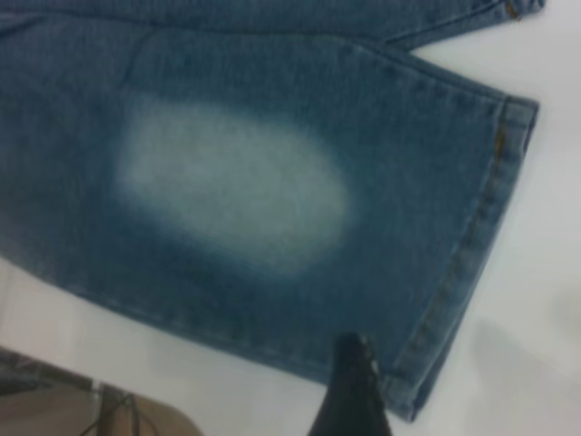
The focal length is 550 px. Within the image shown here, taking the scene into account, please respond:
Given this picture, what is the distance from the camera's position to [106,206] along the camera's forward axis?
406mm

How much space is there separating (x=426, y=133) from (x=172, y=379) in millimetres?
227

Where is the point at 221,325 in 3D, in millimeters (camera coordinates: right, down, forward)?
(-41, 67, 360)

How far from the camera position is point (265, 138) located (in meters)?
0.369

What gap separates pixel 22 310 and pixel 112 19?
0.761ft

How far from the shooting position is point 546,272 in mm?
301

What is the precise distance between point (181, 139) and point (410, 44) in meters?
0.166

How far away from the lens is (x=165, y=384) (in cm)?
36.9

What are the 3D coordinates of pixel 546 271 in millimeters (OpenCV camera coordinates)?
(141, 26, 302)

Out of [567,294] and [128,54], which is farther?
[128,54]

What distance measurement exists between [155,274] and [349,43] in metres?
0.203

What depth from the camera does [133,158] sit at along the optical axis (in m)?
0.402

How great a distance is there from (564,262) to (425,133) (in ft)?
0.346

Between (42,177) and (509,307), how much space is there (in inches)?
13.62

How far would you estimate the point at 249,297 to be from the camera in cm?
35.7

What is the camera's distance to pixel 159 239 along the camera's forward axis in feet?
1.270

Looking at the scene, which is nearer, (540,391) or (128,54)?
(540,391)

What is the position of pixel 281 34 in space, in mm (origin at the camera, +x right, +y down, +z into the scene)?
(-2, -127, 375)

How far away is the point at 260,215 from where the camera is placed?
36.3cm

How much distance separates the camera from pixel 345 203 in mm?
344
